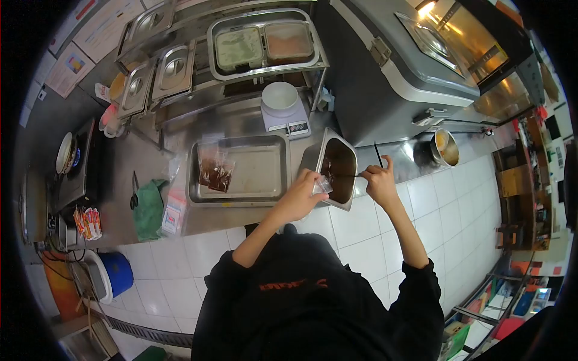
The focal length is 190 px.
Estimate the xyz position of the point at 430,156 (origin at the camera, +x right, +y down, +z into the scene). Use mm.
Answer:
(595, -131, 654)

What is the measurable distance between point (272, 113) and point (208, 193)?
32.1 cm

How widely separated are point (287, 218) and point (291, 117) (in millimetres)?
362

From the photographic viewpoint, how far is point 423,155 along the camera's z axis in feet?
2.14

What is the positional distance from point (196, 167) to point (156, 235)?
27.6cm

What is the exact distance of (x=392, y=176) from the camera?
383 millimetres

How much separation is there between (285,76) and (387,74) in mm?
424

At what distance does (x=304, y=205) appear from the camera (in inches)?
12.95

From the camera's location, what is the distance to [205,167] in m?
0.51

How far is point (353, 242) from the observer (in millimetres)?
1363

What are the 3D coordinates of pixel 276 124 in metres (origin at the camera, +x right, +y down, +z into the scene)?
(-0.062, -0.191, 0.556)

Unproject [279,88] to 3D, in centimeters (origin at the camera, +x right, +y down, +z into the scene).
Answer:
(-5.2, -30.2, 51.6)

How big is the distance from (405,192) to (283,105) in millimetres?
1467

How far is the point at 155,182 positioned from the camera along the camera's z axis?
1.637 feet

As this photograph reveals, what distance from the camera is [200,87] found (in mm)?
354

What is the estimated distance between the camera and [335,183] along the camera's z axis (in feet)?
1.75

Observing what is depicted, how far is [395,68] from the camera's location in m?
0.24
